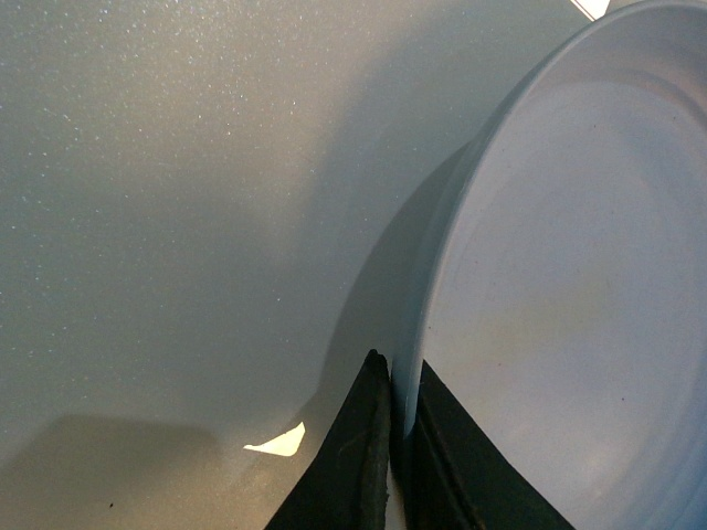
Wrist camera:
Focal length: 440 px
Nearer to camera: the point at (120, 509), or the plate seen at (576, 275)?
point at (120, 509)
Is the distance from the camera to the point at (233, 152) smaller than the distance from the camera to the point at (560, 150)? Return a boolean.
True
As seen in the photo, which lies farther from the camera: the point at (78, 422) or the point at (598, 273)?
point at (598, 273)
what depth is the point at (274, 389) at
Answer in centimeters. Number only.
10.8
Range to the point at (381, 469)? Answer in centimeters. Number only.
6.7
Not the pixel distance, the real one: how far is the plate seen at (576, 275) from the point at (560, 150)? Answer in centimeters. Number only.
3.9
